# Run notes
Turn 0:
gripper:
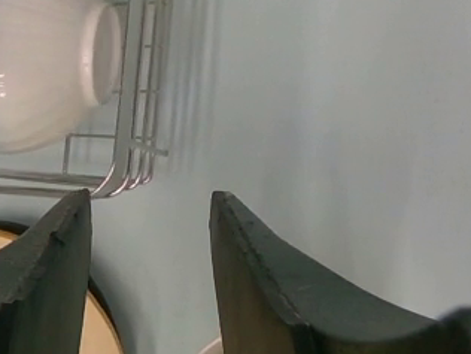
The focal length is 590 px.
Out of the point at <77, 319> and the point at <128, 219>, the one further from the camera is the point at <128, 219>.
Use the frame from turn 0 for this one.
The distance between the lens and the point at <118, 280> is 15.3 in.
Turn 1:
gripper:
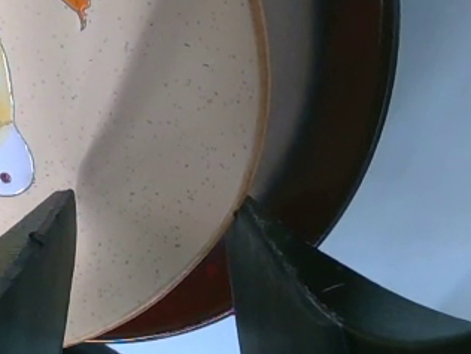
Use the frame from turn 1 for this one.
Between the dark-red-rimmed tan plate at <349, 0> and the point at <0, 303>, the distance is 3.6 in.
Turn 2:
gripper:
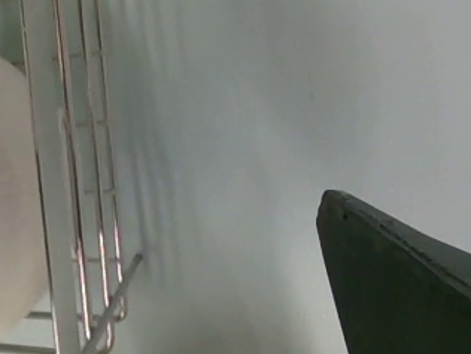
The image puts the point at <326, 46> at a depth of 9.6 in.
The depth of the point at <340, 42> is 9.5 in.
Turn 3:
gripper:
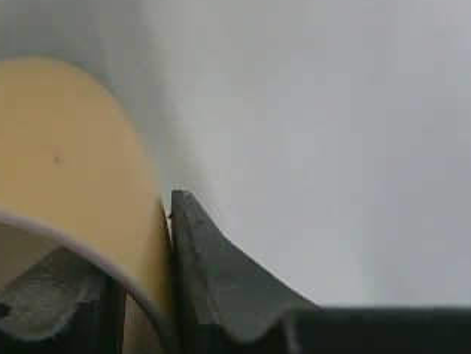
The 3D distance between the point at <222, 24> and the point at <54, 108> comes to 2.9 in.
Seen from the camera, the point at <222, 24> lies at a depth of 7.1 in.
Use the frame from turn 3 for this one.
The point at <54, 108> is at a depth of 5.0 in.
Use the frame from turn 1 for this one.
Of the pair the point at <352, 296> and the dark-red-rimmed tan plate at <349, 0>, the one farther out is the dark-red-rimmed tan plate at <349, 0>.
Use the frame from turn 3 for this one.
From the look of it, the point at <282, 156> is 7.9 in from the camera.
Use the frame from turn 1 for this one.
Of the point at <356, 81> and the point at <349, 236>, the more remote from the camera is the point at <349, 236>.
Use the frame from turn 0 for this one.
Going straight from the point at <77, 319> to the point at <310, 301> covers 2.6 in.
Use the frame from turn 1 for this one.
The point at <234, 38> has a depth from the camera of 4.8 in.
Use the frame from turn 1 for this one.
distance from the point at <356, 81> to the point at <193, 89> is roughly 1.5 in
